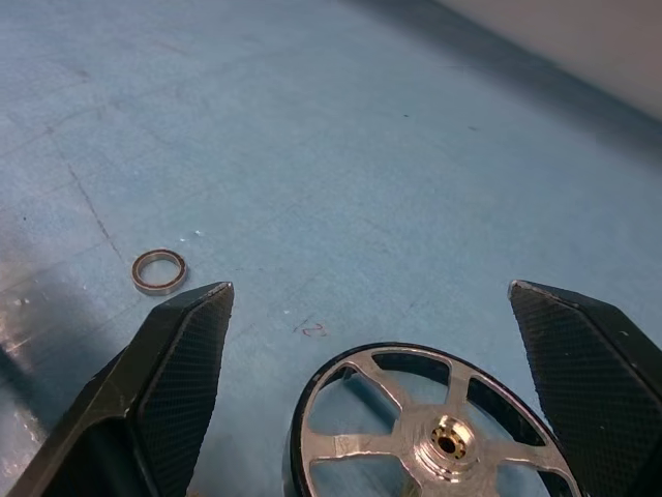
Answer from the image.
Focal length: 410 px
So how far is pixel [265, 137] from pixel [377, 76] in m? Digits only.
0.135
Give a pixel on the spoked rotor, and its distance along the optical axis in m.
[425, 436], 0.122 m
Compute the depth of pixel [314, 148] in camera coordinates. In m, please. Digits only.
0.247
